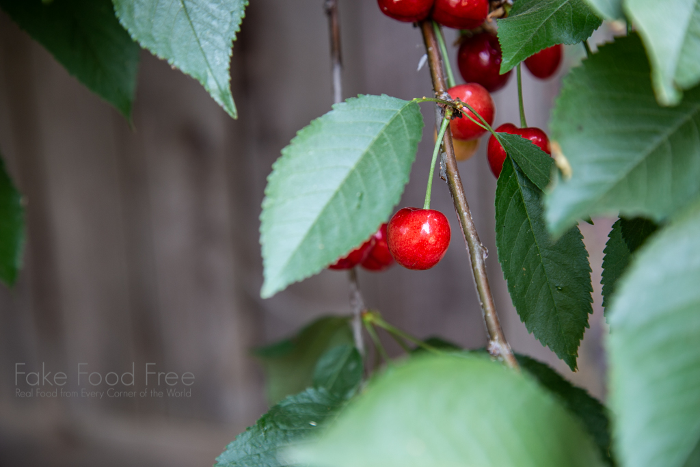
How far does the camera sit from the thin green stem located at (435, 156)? 22 centimetres
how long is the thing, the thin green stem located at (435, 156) 3 centimetres
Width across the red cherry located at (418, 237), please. 2 centimetres
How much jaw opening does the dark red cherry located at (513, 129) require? 2 centimetres
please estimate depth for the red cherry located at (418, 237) 22 centimetres
